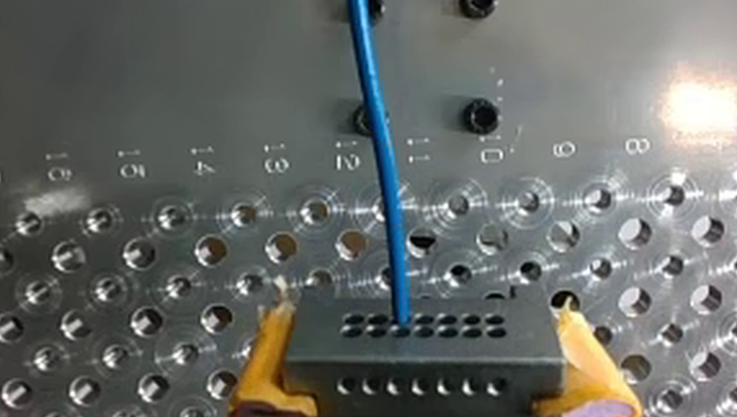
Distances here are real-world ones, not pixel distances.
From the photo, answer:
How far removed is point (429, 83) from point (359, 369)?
0.122m

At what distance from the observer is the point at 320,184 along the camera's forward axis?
0.716 ft

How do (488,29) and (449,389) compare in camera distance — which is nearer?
(449,389)

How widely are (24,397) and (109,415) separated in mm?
26

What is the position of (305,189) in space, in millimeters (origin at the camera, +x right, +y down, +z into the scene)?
(-18, -5, 219)

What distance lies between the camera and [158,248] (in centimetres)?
22.4

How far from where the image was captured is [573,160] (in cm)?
21.3

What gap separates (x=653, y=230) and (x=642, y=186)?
0.042ft

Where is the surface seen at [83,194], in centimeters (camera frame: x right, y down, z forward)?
(-7.9, -0.4, 22.2)

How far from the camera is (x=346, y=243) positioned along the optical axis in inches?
8.70

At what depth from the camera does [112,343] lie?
0.229 metres

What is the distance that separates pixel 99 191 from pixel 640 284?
0.155 m

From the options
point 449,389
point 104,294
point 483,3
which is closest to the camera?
point 449,389

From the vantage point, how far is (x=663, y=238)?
215 mm

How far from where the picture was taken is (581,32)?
0.680ft

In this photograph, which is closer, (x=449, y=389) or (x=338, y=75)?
(x=449, y=389)

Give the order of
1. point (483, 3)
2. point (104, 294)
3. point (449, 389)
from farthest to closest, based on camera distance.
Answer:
1. point (104, 294)
2. point (483, 3)
3. point (449, 389)

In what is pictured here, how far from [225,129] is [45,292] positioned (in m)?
0.071

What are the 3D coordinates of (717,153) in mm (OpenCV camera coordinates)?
(96, -15, 210)

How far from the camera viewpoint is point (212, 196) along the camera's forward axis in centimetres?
22.1

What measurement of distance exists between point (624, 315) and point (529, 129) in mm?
60

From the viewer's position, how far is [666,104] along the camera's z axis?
0.686ft
